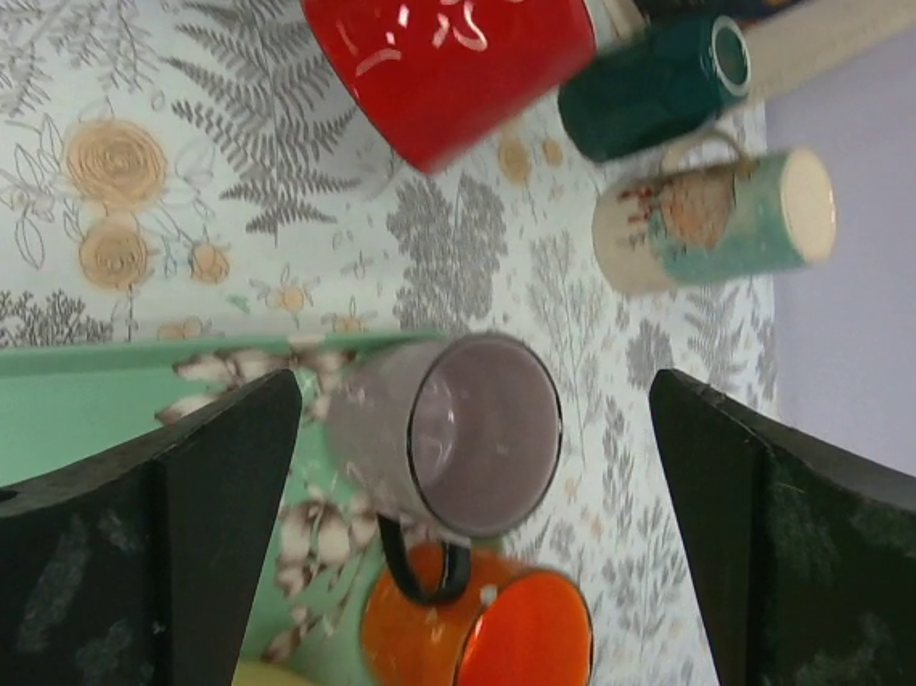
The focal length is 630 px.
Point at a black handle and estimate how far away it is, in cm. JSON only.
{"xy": [455, 580], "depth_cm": 27.1}
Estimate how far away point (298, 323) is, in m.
0.321
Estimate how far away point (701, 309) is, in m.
0.552
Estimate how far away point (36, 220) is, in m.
0.254
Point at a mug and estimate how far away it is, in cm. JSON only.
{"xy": [748, 216], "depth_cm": 38.2}
